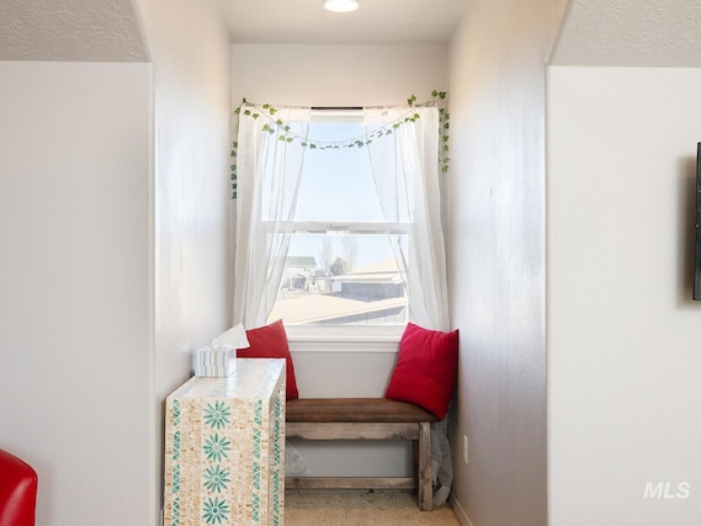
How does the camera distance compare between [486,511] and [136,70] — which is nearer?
[136,70]

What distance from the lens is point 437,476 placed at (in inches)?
146

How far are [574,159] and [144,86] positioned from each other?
1.35 m

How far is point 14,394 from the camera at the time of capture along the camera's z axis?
2033mm

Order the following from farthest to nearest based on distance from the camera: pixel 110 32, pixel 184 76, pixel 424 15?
pixel 424 15, pixel 184 76, pixel 110 32

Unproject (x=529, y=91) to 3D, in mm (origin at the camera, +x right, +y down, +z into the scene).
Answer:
(593, -569, 2216)

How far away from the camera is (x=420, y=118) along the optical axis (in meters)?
3.83

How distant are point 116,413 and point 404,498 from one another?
213 centimetres

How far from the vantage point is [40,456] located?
203 cm

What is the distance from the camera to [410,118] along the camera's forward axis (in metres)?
3.81

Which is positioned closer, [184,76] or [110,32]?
[110,32]

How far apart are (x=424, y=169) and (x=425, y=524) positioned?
191cm

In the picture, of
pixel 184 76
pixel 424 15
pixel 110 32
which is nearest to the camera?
pixel 110 32

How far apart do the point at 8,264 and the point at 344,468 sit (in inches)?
94.7

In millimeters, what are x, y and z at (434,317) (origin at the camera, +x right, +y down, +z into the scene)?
(476, 309, 3784)

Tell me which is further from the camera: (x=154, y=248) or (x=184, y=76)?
(x=184, y=76)

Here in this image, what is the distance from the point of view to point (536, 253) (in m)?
2.13

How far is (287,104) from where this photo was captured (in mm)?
3859

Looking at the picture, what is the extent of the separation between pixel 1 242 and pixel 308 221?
208cm

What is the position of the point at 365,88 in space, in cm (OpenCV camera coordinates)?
(9, -103, 388)

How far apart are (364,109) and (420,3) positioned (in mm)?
752

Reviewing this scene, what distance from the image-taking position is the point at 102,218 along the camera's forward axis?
6.75 feet

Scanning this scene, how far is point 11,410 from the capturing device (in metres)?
2.03
